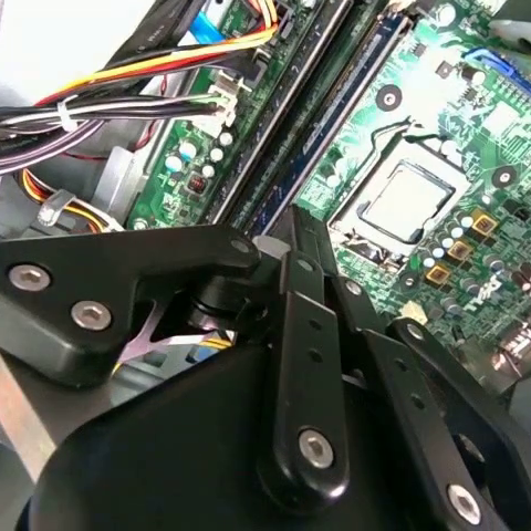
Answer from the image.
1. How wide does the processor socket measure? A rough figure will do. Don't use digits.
Six centimetres.
